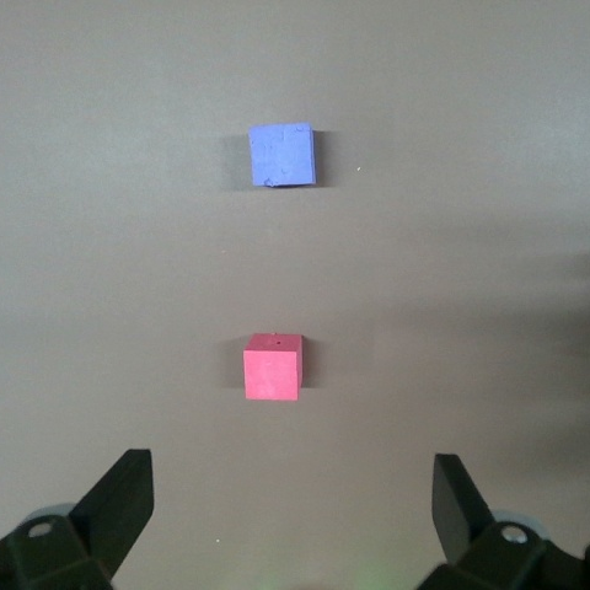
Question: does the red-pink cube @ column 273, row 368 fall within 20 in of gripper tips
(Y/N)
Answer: Y

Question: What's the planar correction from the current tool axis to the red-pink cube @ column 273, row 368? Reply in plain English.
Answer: The sideways and vertical offset from the gripper's axis to the red-pink cube @ column 273, row 368 is 0.046 m to the left and 0.045 m down.

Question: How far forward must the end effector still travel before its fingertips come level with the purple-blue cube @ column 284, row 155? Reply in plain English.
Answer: Ignoring sideways offset, the purple-blue cube @ column 284, row 155 is ahead of the fingertips along the gripper's axis by 0.328 m.

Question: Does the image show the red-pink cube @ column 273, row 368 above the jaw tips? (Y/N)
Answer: Y.

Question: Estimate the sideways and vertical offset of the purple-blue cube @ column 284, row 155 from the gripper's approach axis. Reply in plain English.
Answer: The sideways and vertical offset from the gripper's axis to the purple-blue cube @ column 284, row 155 is 0.029 m to the left and 0.179 m up.

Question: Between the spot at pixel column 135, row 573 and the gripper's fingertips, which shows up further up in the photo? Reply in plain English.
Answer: The gripper's fingertips are further up in the photo.

